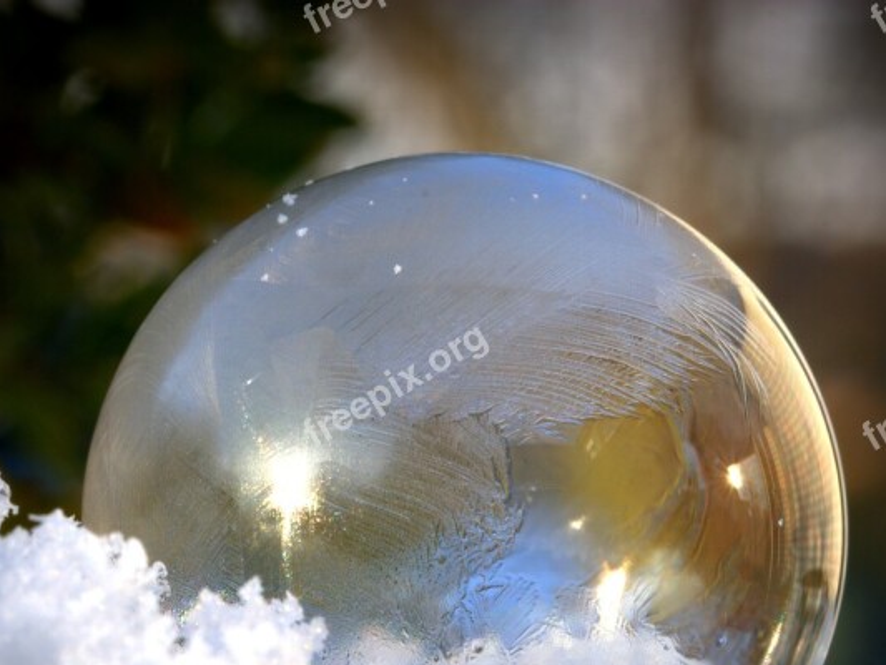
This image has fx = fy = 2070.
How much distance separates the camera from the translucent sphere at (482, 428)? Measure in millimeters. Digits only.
186

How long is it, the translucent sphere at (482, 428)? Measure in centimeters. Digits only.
6.7

